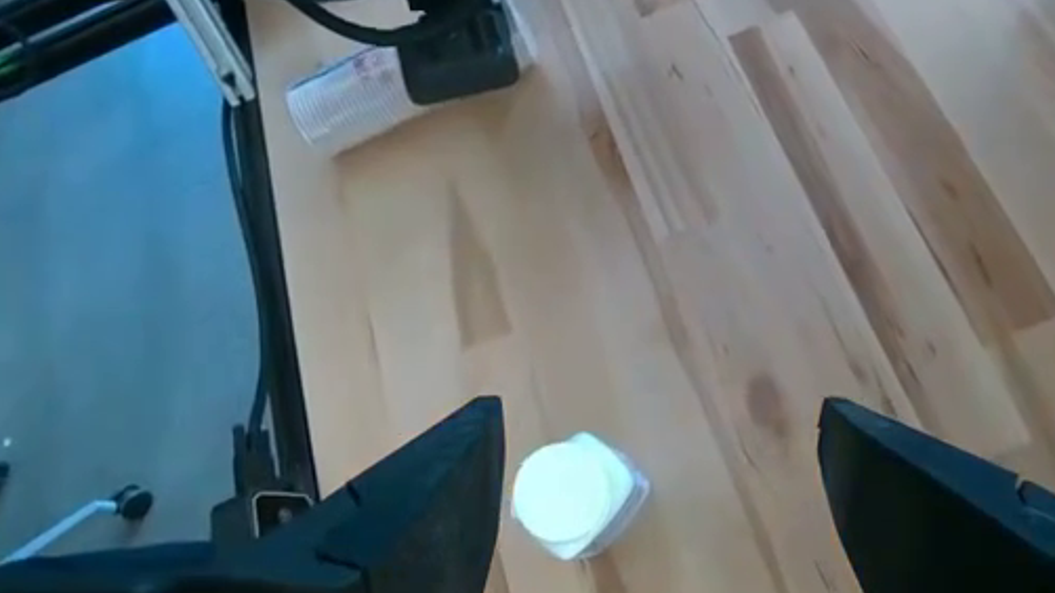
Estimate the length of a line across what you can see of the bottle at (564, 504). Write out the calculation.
Actual size ~ 5.1 cm
Edges: (532, 537), (618, 451)
Apparent size = sqrt((618 - 532)**2 + (537 - 451)**2) = 122 px
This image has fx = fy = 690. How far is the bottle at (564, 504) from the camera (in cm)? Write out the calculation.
Depth = focal length * actual size / apparent size = 690 * 5.1 / 122 = 28.8 cm
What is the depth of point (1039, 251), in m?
0.346
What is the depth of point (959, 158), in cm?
37.0
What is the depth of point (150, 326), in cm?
152.0
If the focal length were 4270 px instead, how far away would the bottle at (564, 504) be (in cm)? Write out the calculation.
Depth = focal length * actual size / apparent size = 4270 * 5.1 / 122 = 178.5 cm
